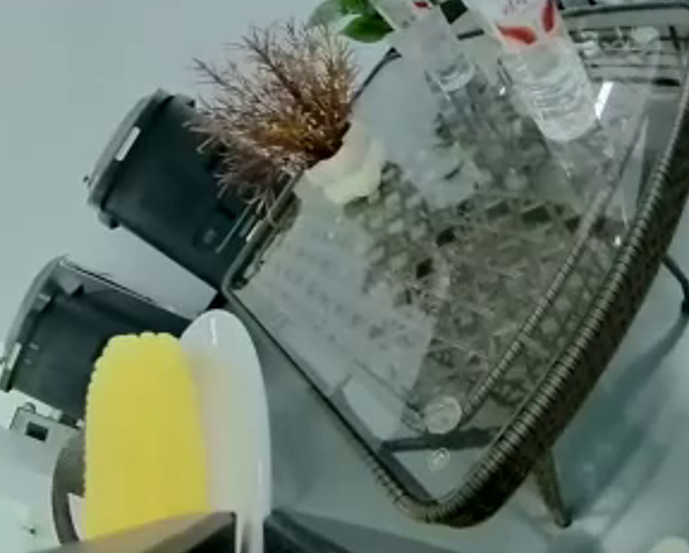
Judging by eye, the surface at (448, 266) is 0.4 meters from the camera.
The surface at (17, 159) lies at roughly 1.3 meters from the camera.
Along the optical axis, the surface at (149, 51) is offset behind the surface at (266, 242) by 0.8 meters.
Judging by eye, the surface at (194, 195) is 1.3 meters from the camera.
The distance between the lens and the surface at (278, 444) is 1.3 meters.
As the crow flies, the surface at (149, 51) to the surface at (194, 195) is 0.9 meters.
